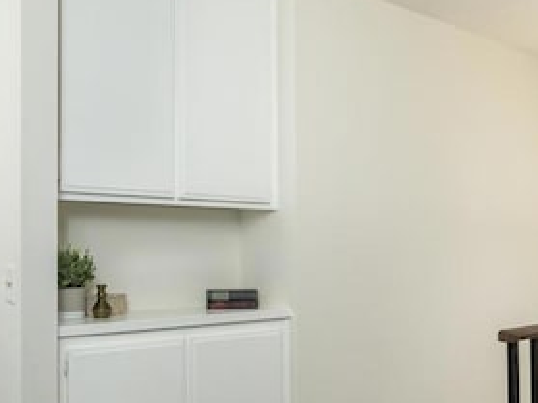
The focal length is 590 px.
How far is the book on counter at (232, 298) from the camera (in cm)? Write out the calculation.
Opposite edges: (205, 300), (259, 299)
Real span: about 25.8 cm
Span in pixels = sqrt((259 - 205)^2 + (300 - 299)^2) = 54 px
Depth = focal length * real span / span in pixels = 590 * 25.8 / 54 = 281.9 cm
